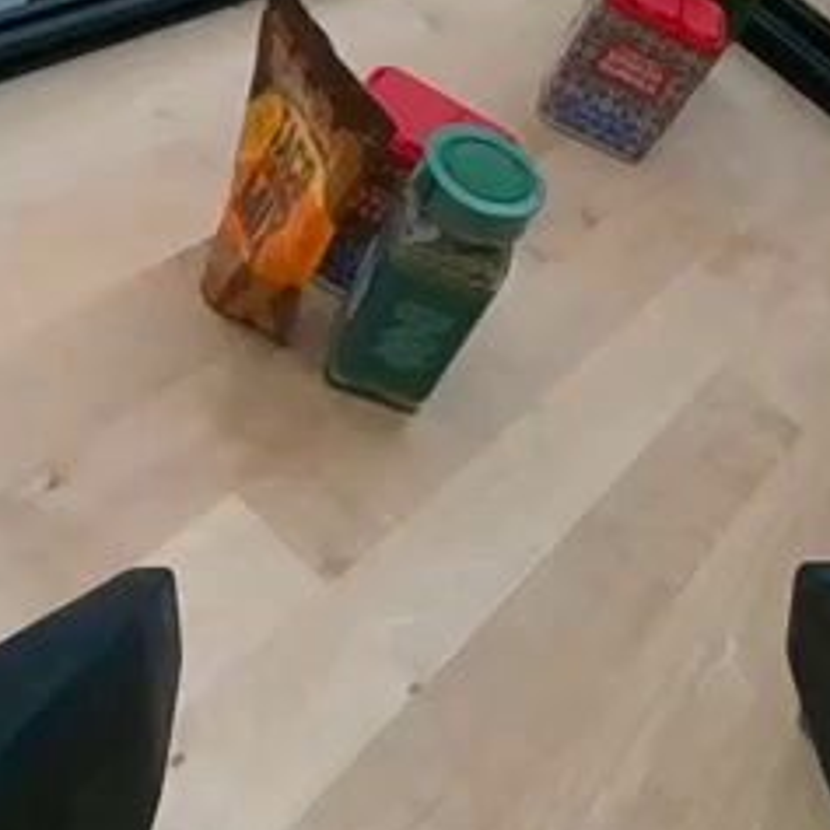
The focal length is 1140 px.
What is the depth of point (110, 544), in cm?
36.8
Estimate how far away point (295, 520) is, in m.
0.399
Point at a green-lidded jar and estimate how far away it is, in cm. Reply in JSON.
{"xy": [439, 264], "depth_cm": 38.7}
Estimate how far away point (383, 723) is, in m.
0.365
